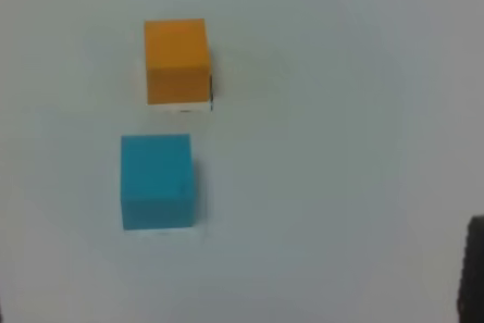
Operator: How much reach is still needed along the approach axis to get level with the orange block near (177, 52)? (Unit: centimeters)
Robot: 29 centimetres
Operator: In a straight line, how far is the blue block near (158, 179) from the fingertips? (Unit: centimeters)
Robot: 25 centimetres
